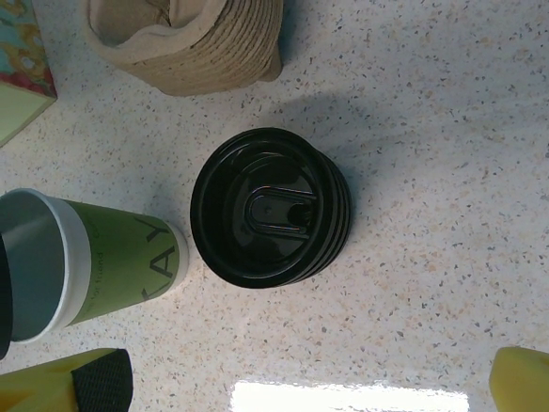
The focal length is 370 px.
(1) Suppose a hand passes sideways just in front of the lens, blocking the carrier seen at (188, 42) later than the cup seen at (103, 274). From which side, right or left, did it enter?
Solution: left
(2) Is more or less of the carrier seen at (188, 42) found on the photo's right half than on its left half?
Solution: less
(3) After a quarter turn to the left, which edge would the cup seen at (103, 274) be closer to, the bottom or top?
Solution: bottom
